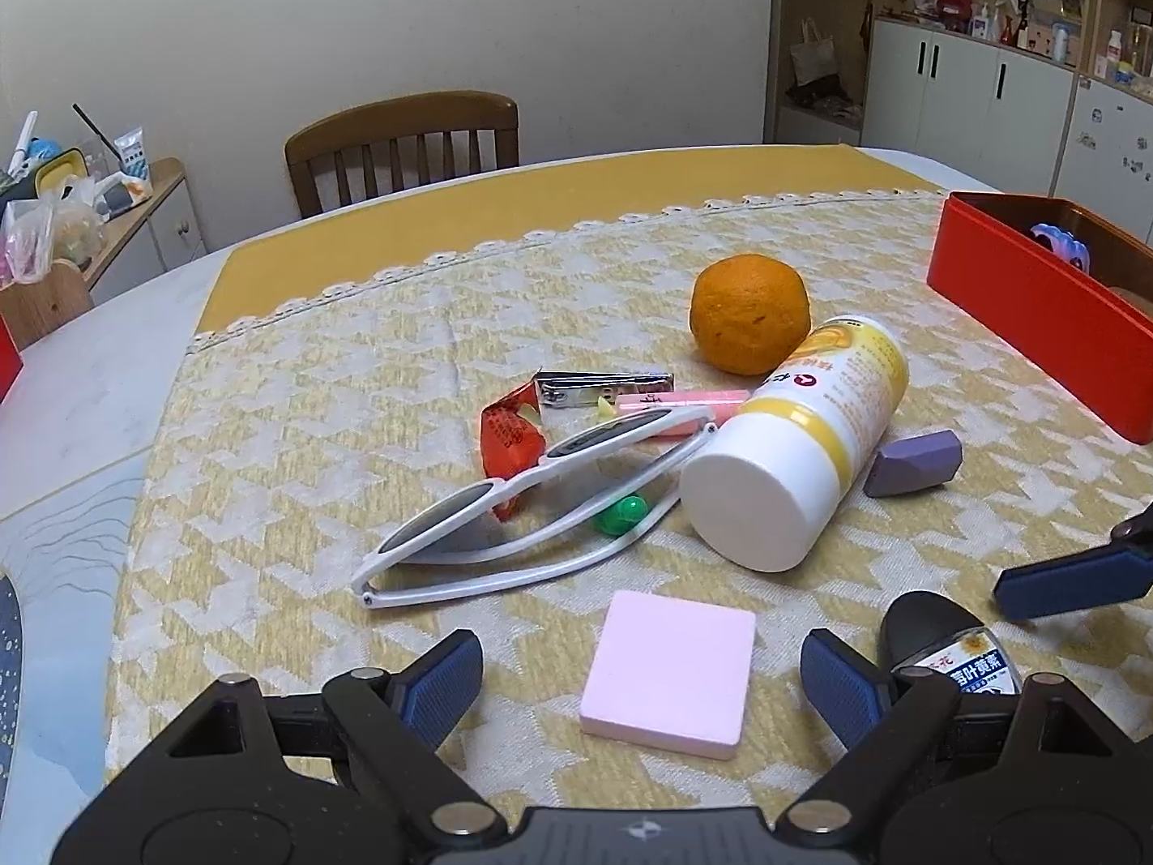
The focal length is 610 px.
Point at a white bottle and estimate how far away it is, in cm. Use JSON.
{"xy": [800, 441], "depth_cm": 17.1}
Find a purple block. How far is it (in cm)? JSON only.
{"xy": [913, 462], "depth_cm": 20.2}
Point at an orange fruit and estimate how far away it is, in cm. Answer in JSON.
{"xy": [749, 314], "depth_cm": 23.7}
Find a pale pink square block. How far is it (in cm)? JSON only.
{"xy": [668, 685], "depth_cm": 15.3}
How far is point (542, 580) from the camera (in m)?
0.19
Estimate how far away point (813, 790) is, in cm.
6.4
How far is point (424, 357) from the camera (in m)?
0.28
